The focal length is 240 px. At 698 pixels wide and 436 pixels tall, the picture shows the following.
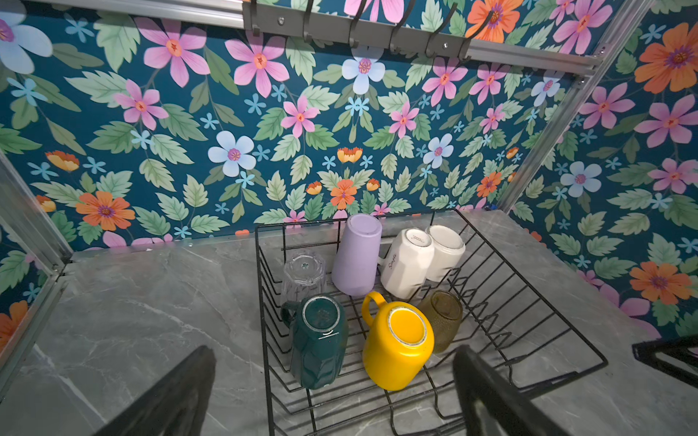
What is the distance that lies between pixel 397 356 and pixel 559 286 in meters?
0.55

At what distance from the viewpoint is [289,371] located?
13.89 inches

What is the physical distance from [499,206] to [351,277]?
689mm

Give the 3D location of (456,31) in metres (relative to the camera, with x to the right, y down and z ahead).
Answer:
(0.230, -0.341, 0.471)

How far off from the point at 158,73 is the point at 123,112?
0.08 metres

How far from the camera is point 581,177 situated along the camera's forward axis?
64.3 centimetres

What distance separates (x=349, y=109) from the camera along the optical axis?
0.50 metres

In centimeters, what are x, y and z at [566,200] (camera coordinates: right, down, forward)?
(64.0, -4.9, 67.7)

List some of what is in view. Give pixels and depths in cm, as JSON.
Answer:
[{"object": "dark green mug", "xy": [319, 340], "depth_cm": 28.1}]

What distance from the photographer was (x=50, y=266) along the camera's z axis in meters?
0.45

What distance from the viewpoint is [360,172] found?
59.5cm

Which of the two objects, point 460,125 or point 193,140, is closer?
point 193,140

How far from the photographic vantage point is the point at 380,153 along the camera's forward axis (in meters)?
0.58

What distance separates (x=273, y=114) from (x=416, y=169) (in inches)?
15.14

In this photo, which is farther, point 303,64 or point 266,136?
point 266,136

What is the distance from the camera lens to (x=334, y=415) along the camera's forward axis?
339 mm

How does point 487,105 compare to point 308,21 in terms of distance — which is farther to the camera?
point 487,105

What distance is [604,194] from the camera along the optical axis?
1.981 ft
